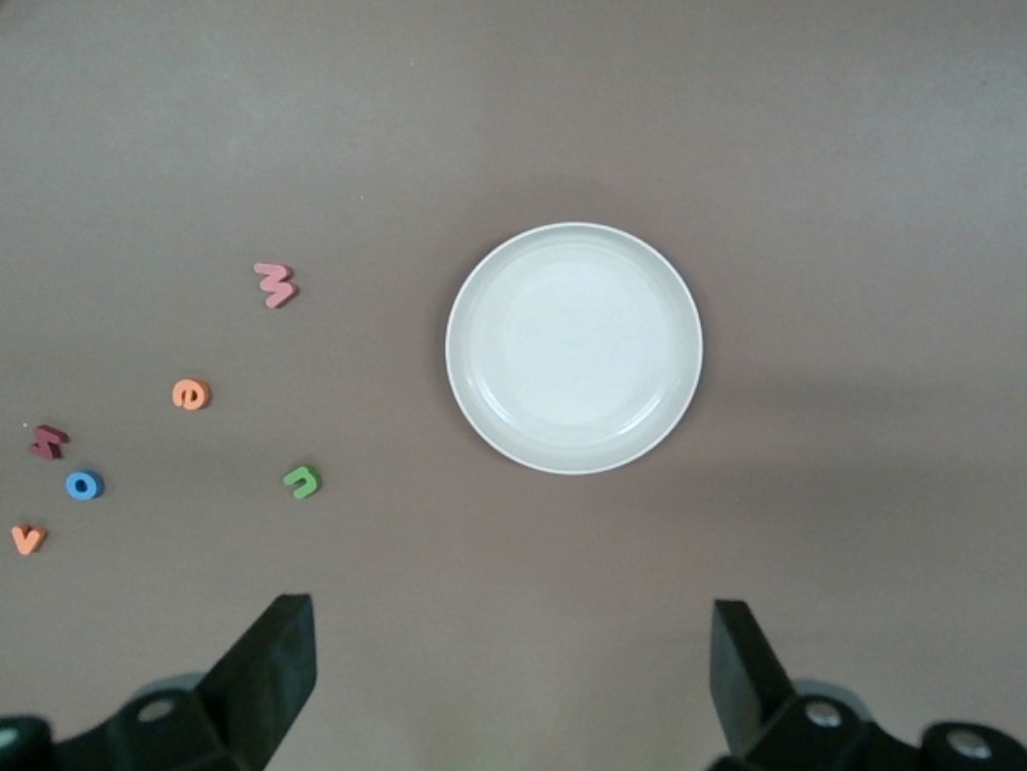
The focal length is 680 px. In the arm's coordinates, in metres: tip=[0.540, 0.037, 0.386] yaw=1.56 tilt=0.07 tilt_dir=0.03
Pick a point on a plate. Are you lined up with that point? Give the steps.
Plate: at (572, 329)
Going straight down, the gripper lands at: (543, 351)
Offset right in the image ~ 0.023 m
Offset up in the image ~ 0.018 m
Image right, in the arm's axes = (cos(yaw), sin(yaw)) = (cos(1.56), sin(1.56)) = (0.011, 1.000)
Image up, in the arm's axes = (-sin(yaw), cos(yaw)) = (-1.000, 0.011)
Move = offset right * image right + offset up * image up = 0.023 * (0.011, 1.000) + 0.018 * (-1.000, 0.011) = (-0.018, 0.023) m
Target = tip + move = (0.540, 0.037) + (-0.018, 0.023) = (0.522, 0.060) m
Distance to move = sqrt((-0.018)**2 + 0.023**2) = 0.029 m
Lined up (within 0.02 m)? 0.029 >= 0.02, so no
